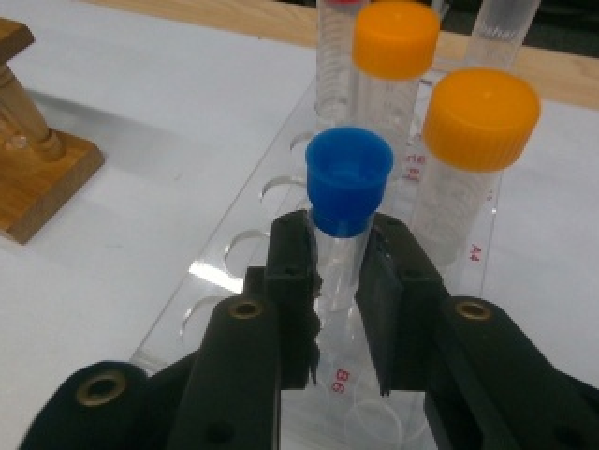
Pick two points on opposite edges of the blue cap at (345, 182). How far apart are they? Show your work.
Actual size: about 1.2 cm
Opposite edges: (307, 182), (384, 182)
Size in pixels = 384 - 307 = 77 px
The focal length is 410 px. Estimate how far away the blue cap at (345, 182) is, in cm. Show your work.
Distance from the camera = focal length * actual size / size in pixels = 410 * 1.2 / 77 = 6.4 cm
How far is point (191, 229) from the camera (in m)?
0.215
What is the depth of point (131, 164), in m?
0.246
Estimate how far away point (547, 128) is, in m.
0.248
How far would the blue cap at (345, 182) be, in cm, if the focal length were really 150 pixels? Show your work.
Distance from the camera = focal length * actual size / size in pixels = 150 * 1.2 / 77 = 2.3 cm
